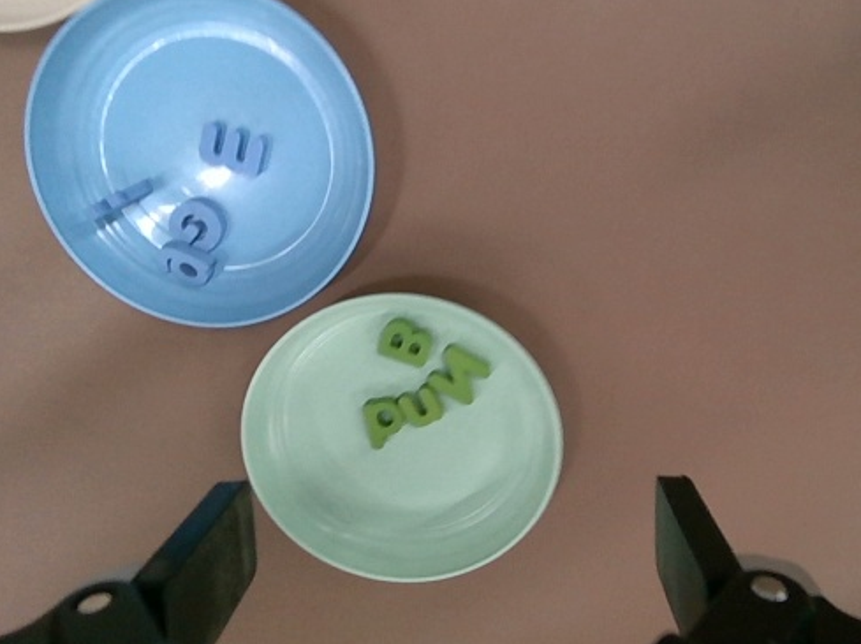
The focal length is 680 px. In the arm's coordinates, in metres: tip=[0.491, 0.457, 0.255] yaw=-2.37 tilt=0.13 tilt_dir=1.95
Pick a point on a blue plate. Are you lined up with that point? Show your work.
Blue plate: pixel (201, 157)
Going straight down, the gripper lands at: (498, 238)
Error right in the picture ≈ -0.172 m
Error up in the picture ≈ 0.053 m
Picture right, in the arm's axes = (cos(yaw), sin(yaw)) = (cos(-2.37), sin(-2.37)) = (-0.717, -0.697)
Picture up, in the arm's axes = (-sin(yaw), cos(yaw)) = (0.697, -0.717)
Move = error right · picture right + error up · picture up = -0.172 · (-0.717, -0.697) + 0.053 · (0.697, -0.717) = (0.160, 0.082) m
Goal = tip + move = (0.491, 0.457) + (0.160, 0.082) = (0.651, 0.539) m
Length of the move = √(0.160² + 0.082²) = 0.180 m
Lined up (within 0.02 m)? 0.180 ≥ 0.02, so no
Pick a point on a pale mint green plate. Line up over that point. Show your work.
Pale mint green plate: pixel (428, 507)
Going straight down, the gripper lands at: (498, 238)
Error right in the picture ≈ -0.049 m
Error up in the picture ≈ -0.185 m
Picture right, in the arm's axes = (cos(yaw), sin(yaw)) = (cos(-2.37), sin(-2.37)) = (-0.717, -0.697)
Picture up, in the arm's axes = (-sin(yaw), cos(yaw)) = (0.697, -0.717)
Move = error right · picture right + error up · picture up = -0.049 · (-0.717, -0.697) + (-0.185) · (0.697, -0.717) = (-0.094, 0.167) m
Goal = tip + move = (0.491, 0.457) + (-0.094, 0.167) = (0.397, 0.624) m
Length of the move = √((-0.094)² + 0.167²) = 0.192 m
Lined up to begin with (within 0.02 m)? 0.192 ≥ 0.02, so no
